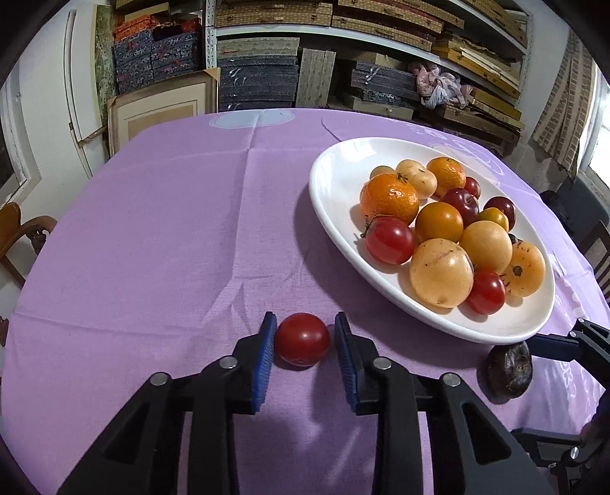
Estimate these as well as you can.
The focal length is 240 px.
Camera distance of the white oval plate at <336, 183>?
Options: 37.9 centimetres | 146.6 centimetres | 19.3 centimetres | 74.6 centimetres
19.3 centimetres
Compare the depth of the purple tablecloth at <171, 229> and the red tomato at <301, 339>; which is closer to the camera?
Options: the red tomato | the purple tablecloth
the red tomato
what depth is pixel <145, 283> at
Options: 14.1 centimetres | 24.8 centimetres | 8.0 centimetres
14.1 centimetres
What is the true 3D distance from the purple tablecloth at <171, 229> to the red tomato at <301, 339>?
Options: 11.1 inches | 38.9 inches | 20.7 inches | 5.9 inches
5.9 inches
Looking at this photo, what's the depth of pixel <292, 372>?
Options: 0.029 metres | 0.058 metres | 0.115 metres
0.115 metres
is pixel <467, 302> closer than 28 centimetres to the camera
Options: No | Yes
Yes
